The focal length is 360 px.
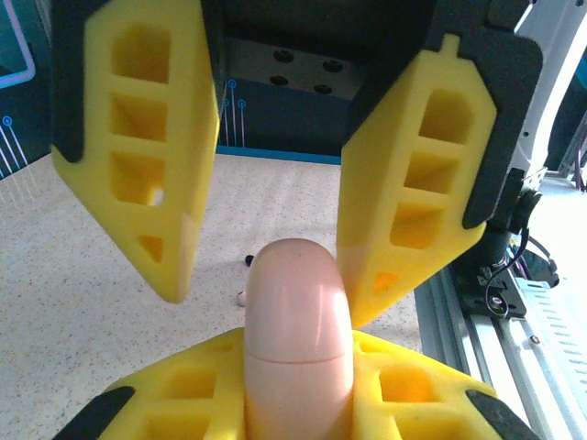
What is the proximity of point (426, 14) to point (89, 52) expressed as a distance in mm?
64

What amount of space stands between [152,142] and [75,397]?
0.340m

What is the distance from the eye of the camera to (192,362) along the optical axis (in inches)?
2.74

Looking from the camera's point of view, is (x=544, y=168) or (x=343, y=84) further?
(x=544, y=168)

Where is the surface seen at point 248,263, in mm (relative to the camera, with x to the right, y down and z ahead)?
(-58, 56, 455)

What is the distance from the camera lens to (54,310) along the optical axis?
391 millimetres

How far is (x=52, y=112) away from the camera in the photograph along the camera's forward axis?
6.6 cm

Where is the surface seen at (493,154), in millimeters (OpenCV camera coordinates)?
(42, -13, 73)

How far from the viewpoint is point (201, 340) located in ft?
1.194

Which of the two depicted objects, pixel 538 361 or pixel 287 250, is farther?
pixel 538 361

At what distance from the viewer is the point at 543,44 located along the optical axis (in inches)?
12.26

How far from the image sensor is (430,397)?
0.062 meters

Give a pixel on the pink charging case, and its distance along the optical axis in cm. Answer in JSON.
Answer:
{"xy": [298, 348], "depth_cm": 5.8}

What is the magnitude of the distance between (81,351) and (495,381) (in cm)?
40.1

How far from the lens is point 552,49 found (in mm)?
309

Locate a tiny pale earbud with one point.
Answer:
(240, 296)

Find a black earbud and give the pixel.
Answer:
(249,261)

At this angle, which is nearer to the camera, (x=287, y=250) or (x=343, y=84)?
(x=287, y=250)

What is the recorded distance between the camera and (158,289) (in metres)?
0.077

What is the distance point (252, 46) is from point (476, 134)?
0.069 m
